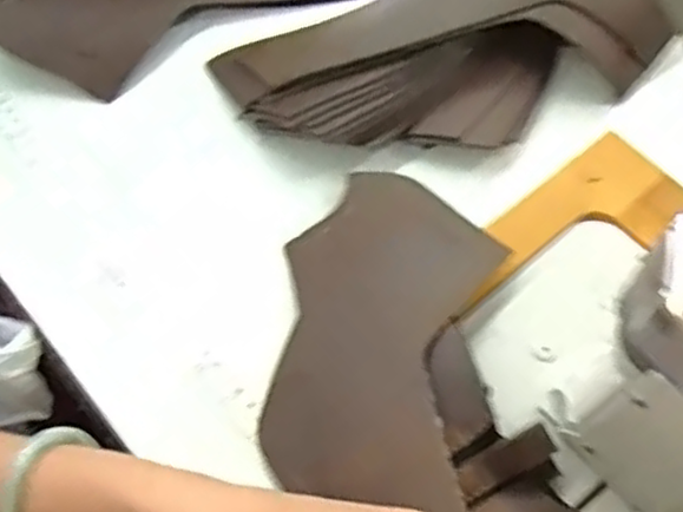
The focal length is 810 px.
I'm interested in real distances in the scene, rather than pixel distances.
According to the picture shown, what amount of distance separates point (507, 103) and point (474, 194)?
6.1 centimetres

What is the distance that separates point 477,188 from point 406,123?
0.198ft

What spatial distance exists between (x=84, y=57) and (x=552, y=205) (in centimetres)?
31.9

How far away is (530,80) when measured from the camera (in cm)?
54.1

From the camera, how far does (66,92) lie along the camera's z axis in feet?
1.705

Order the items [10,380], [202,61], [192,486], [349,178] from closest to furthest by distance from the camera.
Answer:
[192,486] → [10,380] → [349,178] → [202,61]

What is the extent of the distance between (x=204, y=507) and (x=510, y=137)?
333 mm

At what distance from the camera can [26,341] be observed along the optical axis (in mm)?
436

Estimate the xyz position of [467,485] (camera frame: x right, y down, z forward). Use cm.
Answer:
(6.0, 11.0, 38.3)

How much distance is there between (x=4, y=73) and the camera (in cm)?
51.0

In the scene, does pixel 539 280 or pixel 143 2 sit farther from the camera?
pixel 143 2

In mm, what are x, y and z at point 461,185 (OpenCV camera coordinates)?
(76, -44, 516)

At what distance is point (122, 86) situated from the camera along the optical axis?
0.539 m

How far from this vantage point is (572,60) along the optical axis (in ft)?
1.863

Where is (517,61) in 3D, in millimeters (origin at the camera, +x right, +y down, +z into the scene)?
(114, -126, 541)

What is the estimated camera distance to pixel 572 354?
42.8 cm

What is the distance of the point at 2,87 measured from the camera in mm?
512

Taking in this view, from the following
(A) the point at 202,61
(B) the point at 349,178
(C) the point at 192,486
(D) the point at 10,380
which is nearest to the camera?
(C) the point at 192,486

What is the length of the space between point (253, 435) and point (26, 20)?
0.327 metres

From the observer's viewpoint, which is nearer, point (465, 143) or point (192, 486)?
point (192, 486)

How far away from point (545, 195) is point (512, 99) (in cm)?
7.5

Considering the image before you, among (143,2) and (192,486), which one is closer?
(192,486)

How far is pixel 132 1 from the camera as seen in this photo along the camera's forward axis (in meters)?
0.556
